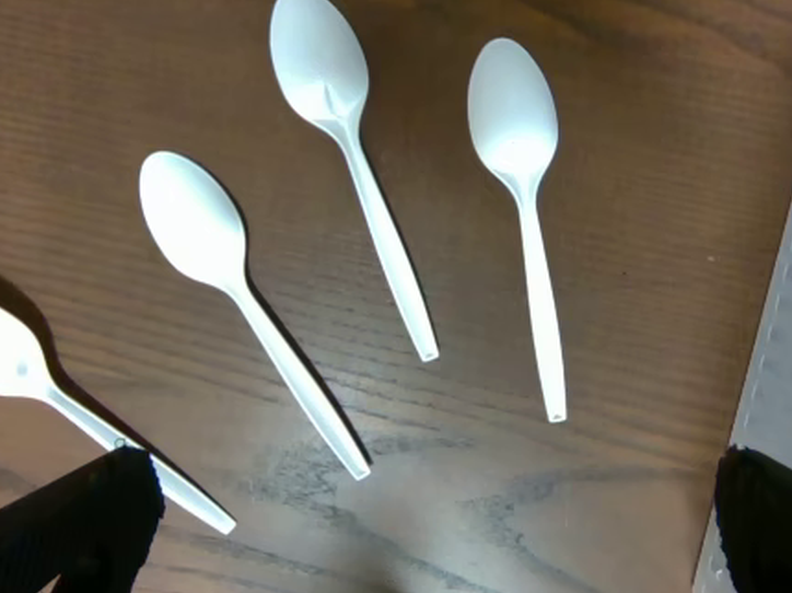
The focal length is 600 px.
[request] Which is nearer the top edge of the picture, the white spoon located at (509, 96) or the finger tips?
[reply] the white spoon located at (509, 96)
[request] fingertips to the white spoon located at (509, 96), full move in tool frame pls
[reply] right: 0.034 m, up: 0.027 m and forward: 0.188 m
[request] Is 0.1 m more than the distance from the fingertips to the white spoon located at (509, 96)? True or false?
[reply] false
